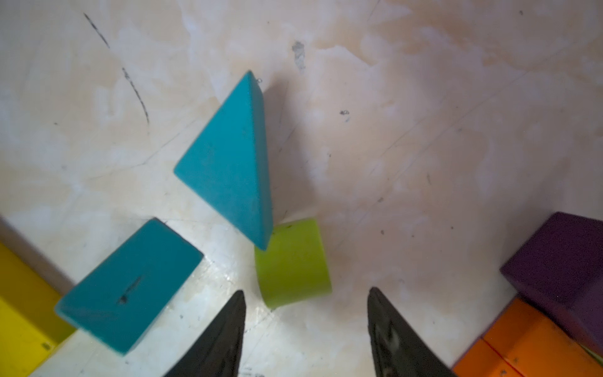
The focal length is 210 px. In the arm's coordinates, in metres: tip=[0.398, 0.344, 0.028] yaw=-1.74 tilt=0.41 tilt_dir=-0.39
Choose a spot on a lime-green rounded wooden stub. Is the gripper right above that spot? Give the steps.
Lime-green rounded wooden stub: pixel (294, 261)
Spot straight below the gripper: (304, 306)
Error right in the picture ≈ -0.005 m
Error up in the picture ≈ 0.022 m
Picture right, in the arm's axes = (cos(yaw), sin(yaw)) = (cos(-1.74), sin(-1.74)) = (-0.168, -0.986)
Picture up, in the arm's axes = (-sin(yaw), cos(yaw)) = (0.986, -0.168)
Move = error right × picture right + error up × picture up = -0.005 × (-0.168, -0.986) + 0.022 × (0.986, -0.168) = (0.023, 0.001) m
New position = tip + move = (0.398, 0.344) + (0.023, 0.001) = (0.421, 0.345) m
Distance to move = √(0.023² + 0.001²) = 0.023 m
Lined up (within 0.02 m)? 0.023 ≥ 0.02, so no
